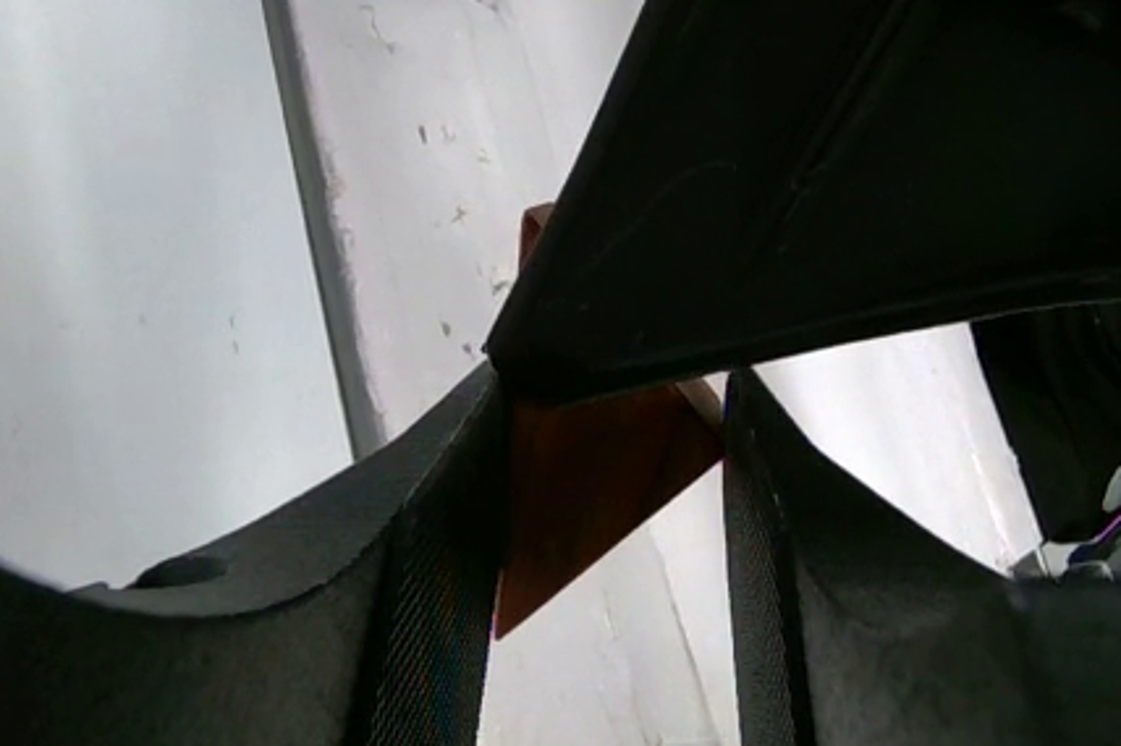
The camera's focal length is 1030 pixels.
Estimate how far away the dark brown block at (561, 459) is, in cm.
13.9
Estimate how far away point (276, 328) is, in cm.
32.2
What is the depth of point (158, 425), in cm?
28.3
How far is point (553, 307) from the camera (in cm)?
12.4
